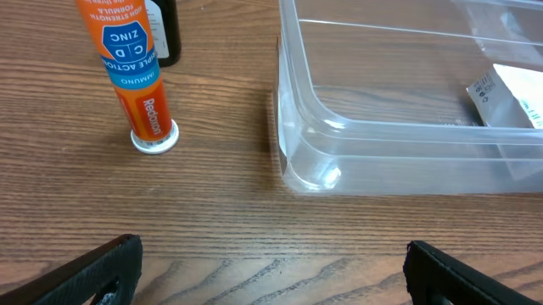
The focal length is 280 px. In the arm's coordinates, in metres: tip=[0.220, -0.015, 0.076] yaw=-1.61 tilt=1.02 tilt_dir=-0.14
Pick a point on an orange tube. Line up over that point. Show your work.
Orange tube: at (115, 19)
Spot straight below the gripper: (246, 283)
Offset right in the picture ≈ -0.072 m
Offset up in the picture ≈ 0.089 m
Picture right, in the arm's axes = (cos(yaw), sin(yaw)) = (cos(-1.61), sin(-1.61)) = (-0.039, -0.999)
Picture up, in the arm's axes = (-sin(yaw), cos(yaw)) = (0.999, -0.039)
Move = offset right × picture right + offset up × picture up = -0.072 × (-0.039, -0.999) + 0.089 × (0.999, -0.039) = (0.092, 0.068) m
Goal = tip + move = (0.220, -0.015) + (0.092, 0.068) = (0.312, 0.053) m
Length of the move = √(0.092² + 0.068²) = 0.114 m
Lined up before the move (within 0.02 m)? 0.114 ≥ 0.02, so no
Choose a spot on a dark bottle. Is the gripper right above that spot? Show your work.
Dark bottle: at (168, 39)
Spot straight below the gripper: (246, 283)
Offset right in the picture ≈ -0.079 m
Offset up in the picture ≈ 0.179 m
Picture right, in the arm's axes = (cos(yaw), sin(yaw)) = (cos(-1.61), sin(-1.61)) = (-0.039, -0.999)
Picture up, in the arm's axes = (-sin(yaw), cos(yaw)) = (0.999, -0.039)
Move = offset right × picture right + offset up × picture up = -0.079 × (-0.039, -0.999) + 0.179 × (0.999, -0.039) = (0.182, 0.072) m
Goal = tip + move = (0.220, -0.015) + (0.182, 0.072) = (0.402, 0.057) m
Length of the move = √(0.182² + 0.072²) = 0.196 m
Lined up (within 0.02 m)? 0.196 ≥ 0.02, so no
